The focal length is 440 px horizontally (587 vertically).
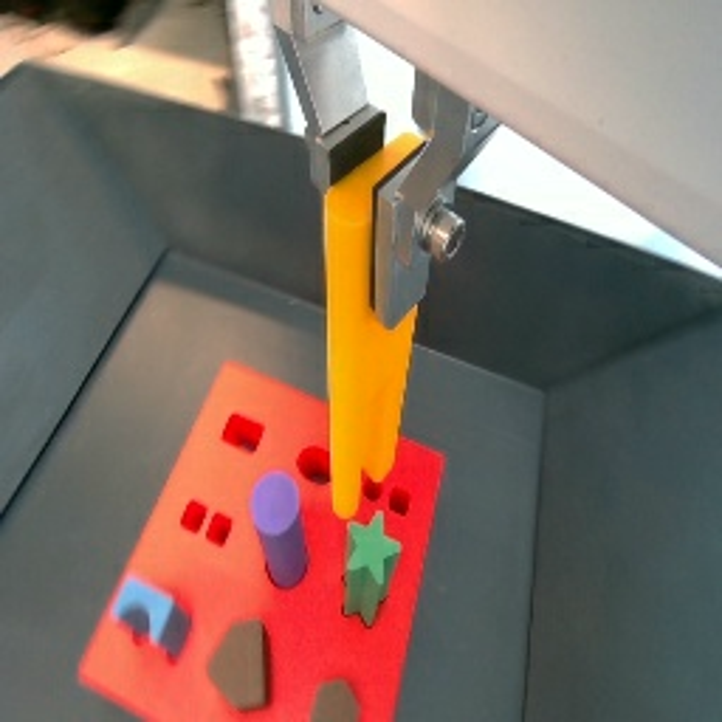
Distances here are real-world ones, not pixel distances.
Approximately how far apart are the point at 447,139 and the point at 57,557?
461 mm

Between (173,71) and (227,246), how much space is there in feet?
0.63

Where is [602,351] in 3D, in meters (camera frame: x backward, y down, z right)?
(-0.459, -0.008, 0.262)

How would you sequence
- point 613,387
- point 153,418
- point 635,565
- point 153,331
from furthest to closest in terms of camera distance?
point 153,331, point 153,418, point 613,387, point 635,565

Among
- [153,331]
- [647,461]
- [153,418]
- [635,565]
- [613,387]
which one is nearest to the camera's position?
[635,565]

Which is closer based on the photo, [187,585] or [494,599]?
[187,585]

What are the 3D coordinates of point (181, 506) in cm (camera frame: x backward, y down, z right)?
(-38.3, 9.5, -14.9)

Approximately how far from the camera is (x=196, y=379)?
49.6 cm

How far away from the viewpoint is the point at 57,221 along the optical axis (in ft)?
1.60

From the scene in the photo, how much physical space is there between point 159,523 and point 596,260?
437 mm

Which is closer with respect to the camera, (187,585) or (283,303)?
(187,585)

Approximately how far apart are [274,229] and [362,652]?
34.5 centimetres

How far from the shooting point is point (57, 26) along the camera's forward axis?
0.66m

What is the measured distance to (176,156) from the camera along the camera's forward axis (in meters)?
0.50

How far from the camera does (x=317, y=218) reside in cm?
48.7

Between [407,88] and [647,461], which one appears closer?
[647,461]

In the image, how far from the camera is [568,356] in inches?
18.77

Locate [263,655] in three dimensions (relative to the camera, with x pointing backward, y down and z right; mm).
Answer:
(-297, 150, -60)

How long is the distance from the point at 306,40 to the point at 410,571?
0.33 m

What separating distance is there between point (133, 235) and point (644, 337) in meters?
0.58

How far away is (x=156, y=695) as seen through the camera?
1.056 feet

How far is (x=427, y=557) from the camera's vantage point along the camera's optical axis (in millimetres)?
422

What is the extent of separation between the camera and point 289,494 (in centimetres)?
28.7
